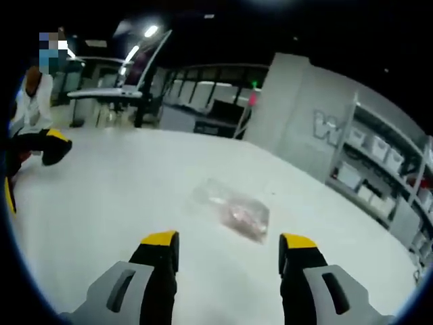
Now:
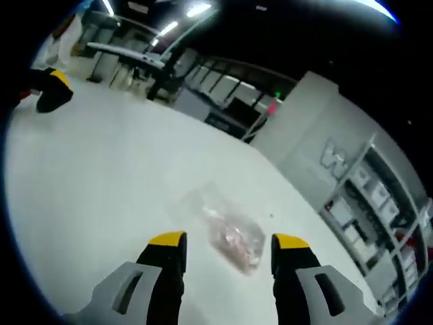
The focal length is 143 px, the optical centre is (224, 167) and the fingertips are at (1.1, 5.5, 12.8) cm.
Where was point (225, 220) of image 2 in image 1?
[230, 202]
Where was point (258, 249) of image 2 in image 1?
[264, 219]
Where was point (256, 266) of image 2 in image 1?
[265, 234]
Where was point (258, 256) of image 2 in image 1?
[265, 225]
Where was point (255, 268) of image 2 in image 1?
[265, 235]
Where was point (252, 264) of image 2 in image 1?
[261, 232]
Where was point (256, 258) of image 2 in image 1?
[263, 226]
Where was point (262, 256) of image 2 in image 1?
[269, 226]
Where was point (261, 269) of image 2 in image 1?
[271, 235]
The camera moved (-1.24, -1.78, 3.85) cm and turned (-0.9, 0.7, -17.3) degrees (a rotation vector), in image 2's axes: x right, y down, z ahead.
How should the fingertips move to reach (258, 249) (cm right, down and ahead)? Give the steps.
Match in image 1: (264, 219)
Lens distortion: too large to triangulate
Depth ≈ 16.6 cm
Right of the camera ≈ 4.6 cm
Down from the camera ≈ 11.1 cm
From the fingertips = (right, down, depth) - fingertips = (4.6, 11.1, 16.6) - (1.1, 5.5, 12.8) = (3.5, 5.6, 3.8) cm
If I closed now, would that point be between the fingertips? no
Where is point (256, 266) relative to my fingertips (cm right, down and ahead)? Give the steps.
Match in image 1: (265, 234)
Lens distortion: too large to triangulate
Depth ≈ 13.9 cm
Right of the camera ≈ 3.9 cm
Down from the camera ≈ 12.0 cm
From the fingertips = (right, down, depth) - fingertips = (3.9, 12.0, 13.9) - (1.1, 5.5, 12.8) = (2.8, 6.5, 1.1) cm
If I closed now, would that point be between the fingertips? no
